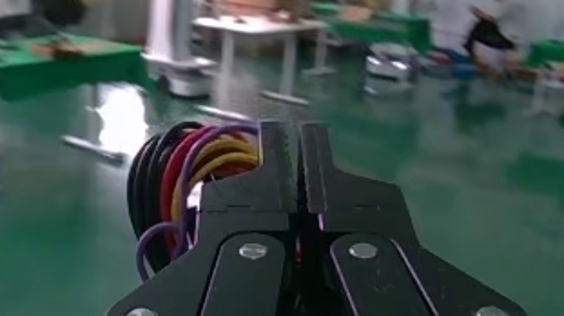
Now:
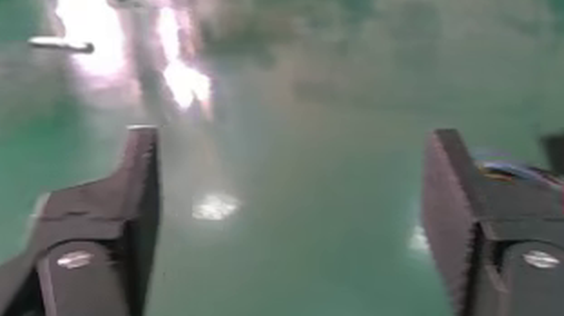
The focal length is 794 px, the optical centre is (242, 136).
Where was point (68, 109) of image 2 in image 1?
[80, 218]
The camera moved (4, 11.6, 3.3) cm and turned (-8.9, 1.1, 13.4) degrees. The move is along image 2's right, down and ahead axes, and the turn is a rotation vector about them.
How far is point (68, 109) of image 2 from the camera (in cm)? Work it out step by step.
In image 1: (80, 218)
Lens distortion: small
Corrected for the turn = (80, 218) rotated by (8.9, -1.1, -13.4) degrees = (74, 132)
Shift in y = 132 - 109 = 23 px
Pixels from centre = 132 - 136 = -4 px
Depth = (focal length * move down - pixels from centre * move ahead) / shift = (794 * 11.6 - (-4) * 3.3) / 23 = (9210.4 - (-13.2)) / 23 = 9223.6 / 23 = 401.0 cm
